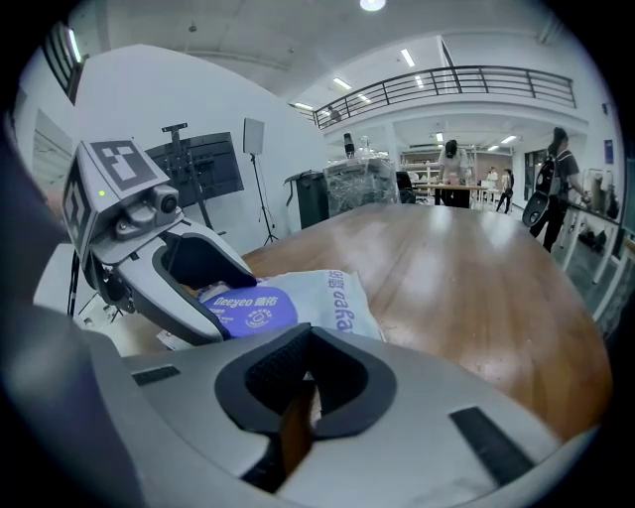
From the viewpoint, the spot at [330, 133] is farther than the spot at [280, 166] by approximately 1.8 meters.
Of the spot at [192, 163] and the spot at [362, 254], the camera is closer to the spot at [362, 254].
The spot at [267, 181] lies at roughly 2.0 meters from the camera.
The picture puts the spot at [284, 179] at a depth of 2.2 meters.
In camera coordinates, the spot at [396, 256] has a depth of 0.2 meters.
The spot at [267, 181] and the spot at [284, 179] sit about 0.3 meters from each other.
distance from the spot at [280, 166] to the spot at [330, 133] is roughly 3.1 meters
